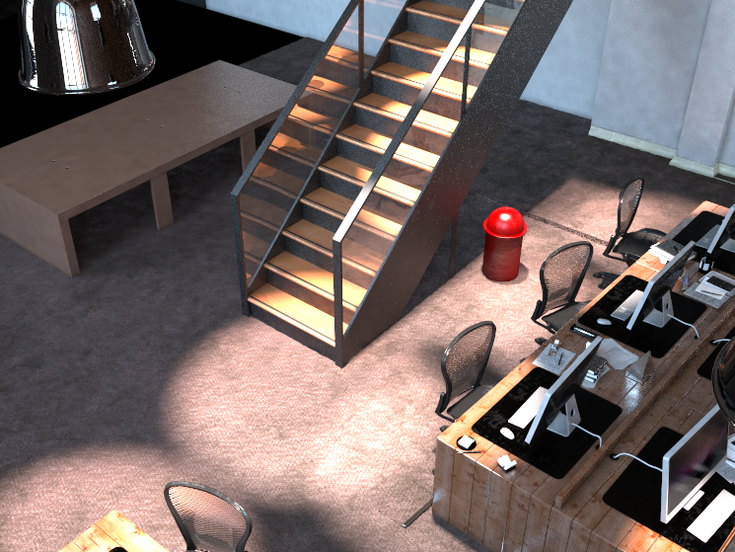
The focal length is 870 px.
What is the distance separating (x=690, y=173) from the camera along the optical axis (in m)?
10.3

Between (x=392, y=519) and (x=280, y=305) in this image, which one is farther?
(x=280, y=305)

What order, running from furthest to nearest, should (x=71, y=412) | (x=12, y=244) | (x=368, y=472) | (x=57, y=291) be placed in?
(x=12, y=244) > (x=57, y=291) > (x=71, y=412) > (x=368, y=472)

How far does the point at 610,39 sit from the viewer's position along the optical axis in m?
10.4

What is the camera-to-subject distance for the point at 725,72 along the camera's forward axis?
9.60 metres

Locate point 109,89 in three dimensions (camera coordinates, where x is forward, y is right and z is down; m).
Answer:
(2.73, -0.81, -0.59)

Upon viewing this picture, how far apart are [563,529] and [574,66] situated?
24.4 ft

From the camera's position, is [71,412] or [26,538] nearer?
[26,538]

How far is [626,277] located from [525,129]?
4384 mm

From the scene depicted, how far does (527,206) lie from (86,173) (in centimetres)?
469

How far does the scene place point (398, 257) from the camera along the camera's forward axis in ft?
24.8

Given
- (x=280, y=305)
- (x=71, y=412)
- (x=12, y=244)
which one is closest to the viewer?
(x=71, y=412)

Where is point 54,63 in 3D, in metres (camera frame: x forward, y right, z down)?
(2.67, -0.97, -0.66)

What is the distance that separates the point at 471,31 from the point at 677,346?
2.95 m

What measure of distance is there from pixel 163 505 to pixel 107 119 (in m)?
5.14

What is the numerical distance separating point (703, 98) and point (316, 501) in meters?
6.54

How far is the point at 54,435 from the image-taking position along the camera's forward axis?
6769 millimetres

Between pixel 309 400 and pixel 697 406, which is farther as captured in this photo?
pixel 309 400

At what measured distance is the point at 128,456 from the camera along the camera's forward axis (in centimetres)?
660

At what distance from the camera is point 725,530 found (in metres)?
5.18

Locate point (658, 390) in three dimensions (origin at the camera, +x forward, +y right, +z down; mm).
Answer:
(6038, 1979, 780)

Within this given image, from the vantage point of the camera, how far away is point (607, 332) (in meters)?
6.69

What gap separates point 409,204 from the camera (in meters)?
7.40
